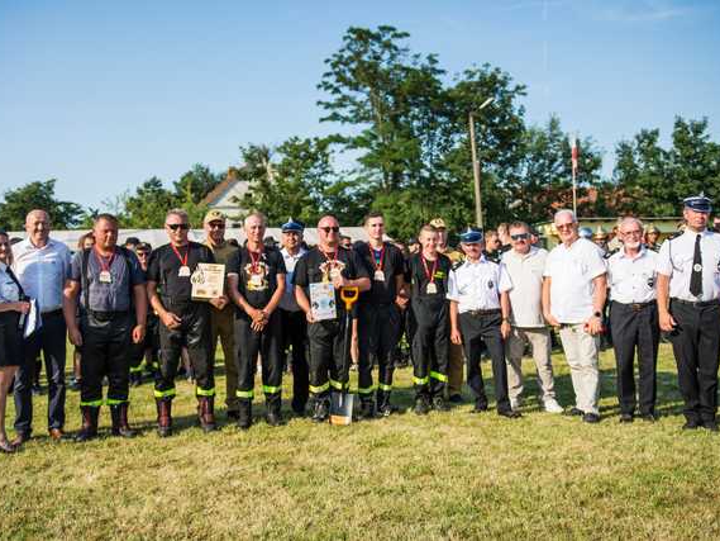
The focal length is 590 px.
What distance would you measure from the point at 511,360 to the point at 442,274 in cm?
137

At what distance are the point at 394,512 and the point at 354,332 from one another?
296 centimetres

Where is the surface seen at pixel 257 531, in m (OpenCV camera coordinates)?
(-0.70, 1.79, 4.06)

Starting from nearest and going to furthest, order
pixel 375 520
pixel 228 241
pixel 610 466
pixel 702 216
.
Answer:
pixel 375 520 → pixel 610 466 → pixel 702 216 → pixel 228 241

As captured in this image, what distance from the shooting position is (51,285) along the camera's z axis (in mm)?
6420

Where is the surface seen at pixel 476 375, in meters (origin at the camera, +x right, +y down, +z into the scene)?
(1.39, 1.26, 7.13)

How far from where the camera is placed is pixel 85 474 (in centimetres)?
528

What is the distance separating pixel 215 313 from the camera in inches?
291

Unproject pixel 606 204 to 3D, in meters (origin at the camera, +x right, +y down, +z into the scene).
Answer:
(20.27, -5.41, 49.19)

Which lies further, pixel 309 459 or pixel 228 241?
pixel 228 241

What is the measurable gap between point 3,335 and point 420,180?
98.9ft

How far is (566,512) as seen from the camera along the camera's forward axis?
4.25 metres

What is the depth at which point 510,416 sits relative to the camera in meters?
6.88

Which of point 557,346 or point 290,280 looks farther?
point 557,346

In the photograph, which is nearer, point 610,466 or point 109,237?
point 610,466

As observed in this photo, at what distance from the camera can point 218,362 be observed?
11.2 m

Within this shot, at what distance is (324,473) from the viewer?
203 inches

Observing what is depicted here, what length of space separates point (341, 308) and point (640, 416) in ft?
11.8

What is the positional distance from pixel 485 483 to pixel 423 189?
30.3 meters

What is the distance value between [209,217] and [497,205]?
34.7 m

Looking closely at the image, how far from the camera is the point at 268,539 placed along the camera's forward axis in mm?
3966

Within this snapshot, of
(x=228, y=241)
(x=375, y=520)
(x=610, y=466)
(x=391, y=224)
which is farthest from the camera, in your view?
(x=391, y=224)

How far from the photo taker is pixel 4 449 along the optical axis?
5.90 meters
